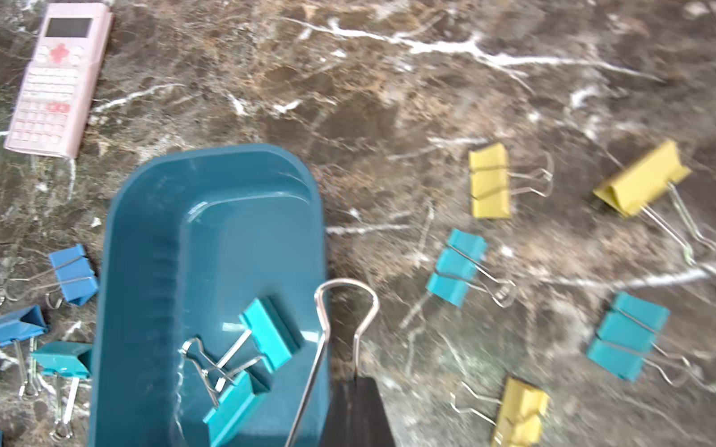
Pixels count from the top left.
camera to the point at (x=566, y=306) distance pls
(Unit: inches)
Estimated at 9.0 inches.
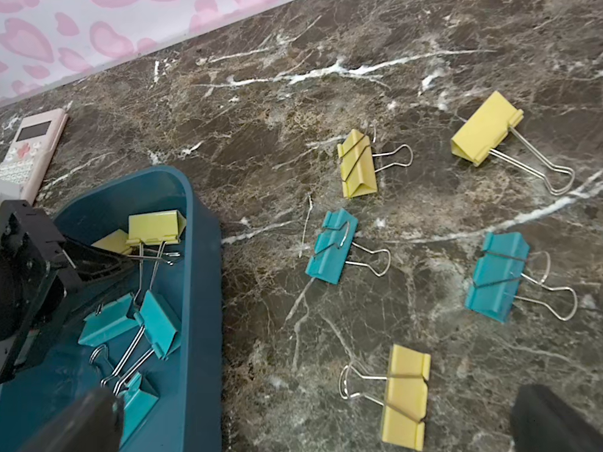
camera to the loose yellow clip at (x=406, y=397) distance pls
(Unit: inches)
Estimated at 10.2 inches.
